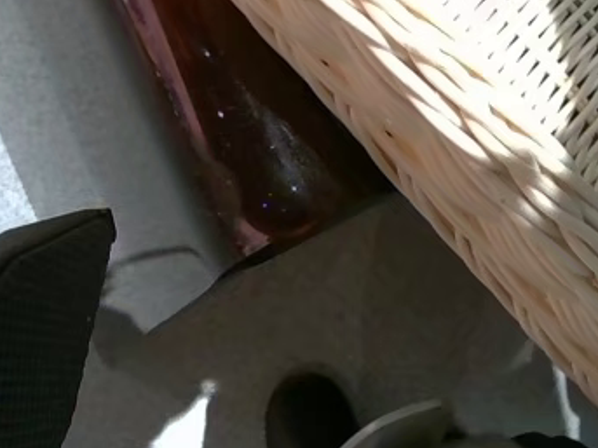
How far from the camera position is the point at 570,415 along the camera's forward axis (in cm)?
50.9

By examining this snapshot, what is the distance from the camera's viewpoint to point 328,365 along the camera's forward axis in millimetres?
507

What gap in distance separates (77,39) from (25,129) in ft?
0.260

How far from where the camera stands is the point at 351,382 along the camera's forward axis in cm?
50.5

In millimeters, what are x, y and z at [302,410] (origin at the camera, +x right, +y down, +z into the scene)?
(3, 126, 479)

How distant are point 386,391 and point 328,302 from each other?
76 mm

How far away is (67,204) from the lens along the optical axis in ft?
1.625

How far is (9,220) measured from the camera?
1.602ft

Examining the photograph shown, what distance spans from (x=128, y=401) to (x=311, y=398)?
12.5 centimetres

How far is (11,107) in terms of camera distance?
19.74 inches

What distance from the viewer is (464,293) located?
526mm

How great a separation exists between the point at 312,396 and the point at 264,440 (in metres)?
0.047

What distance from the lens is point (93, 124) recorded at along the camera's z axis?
19.95 inches

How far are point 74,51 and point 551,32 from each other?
39.8cm

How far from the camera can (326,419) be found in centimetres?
47.2

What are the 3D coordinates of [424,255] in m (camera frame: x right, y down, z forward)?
(0.096, 0.024, 0.529)

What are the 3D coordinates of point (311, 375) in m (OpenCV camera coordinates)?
(0.009, 0.108, 0.504)
